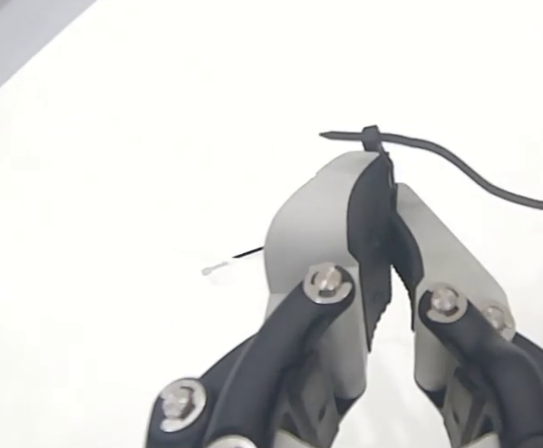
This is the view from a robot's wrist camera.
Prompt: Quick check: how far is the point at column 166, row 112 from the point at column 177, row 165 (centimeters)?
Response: 5.9 centimeters.

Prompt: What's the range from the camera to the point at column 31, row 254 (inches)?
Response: 13.6 inches.

